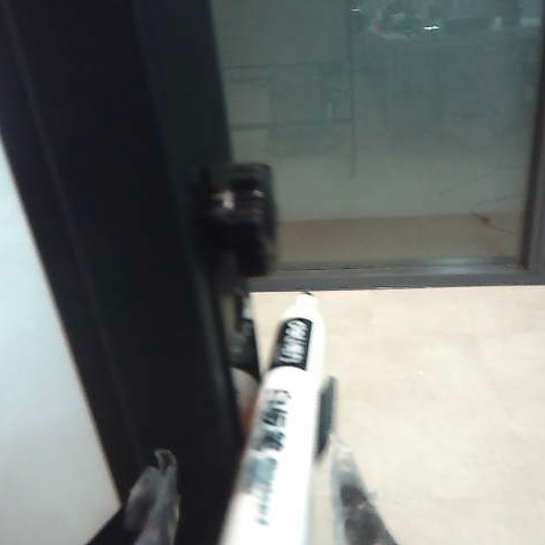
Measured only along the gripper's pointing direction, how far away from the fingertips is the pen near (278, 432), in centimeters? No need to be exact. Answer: 1
